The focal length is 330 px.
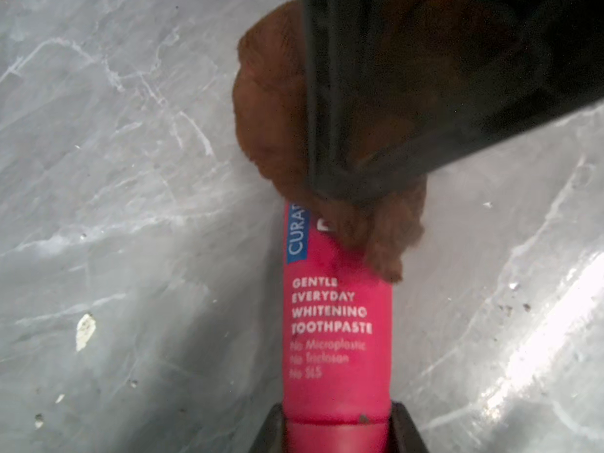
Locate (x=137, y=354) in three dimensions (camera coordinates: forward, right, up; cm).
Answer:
(14.0, -6.4, -4.8)

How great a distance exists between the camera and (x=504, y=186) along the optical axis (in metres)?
0.11

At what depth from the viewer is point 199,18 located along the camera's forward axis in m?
0.17

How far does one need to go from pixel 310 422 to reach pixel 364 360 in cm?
2.0

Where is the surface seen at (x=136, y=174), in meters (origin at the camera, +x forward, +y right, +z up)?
(0.160, -0.073, 0.022)

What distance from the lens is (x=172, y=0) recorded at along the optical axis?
177mm

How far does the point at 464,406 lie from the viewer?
0.335ft

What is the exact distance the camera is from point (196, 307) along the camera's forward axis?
0.14 meters

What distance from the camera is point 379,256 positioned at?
0.302 feet

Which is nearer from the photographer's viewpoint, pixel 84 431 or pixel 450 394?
pixel 450 394

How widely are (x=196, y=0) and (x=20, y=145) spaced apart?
0.357 feet

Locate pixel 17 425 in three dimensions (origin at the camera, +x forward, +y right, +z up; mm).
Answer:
(148, -113, -76)

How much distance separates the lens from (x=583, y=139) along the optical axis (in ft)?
0.36

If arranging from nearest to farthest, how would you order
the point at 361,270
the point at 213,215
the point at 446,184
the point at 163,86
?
the point at 361,270, the point at 446,184, the point at 213,215, the point at 163,86

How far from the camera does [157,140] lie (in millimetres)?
160

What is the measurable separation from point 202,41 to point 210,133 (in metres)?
0.05

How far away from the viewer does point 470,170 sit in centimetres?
11.8

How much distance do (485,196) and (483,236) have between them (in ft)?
0.05

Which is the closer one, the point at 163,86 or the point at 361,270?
the point at 361,270

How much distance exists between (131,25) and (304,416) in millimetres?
190

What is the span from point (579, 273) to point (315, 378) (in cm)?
9.5

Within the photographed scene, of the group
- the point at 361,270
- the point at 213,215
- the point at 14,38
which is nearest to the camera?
the point at 361,270

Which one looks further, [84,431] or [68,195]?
[68,195]
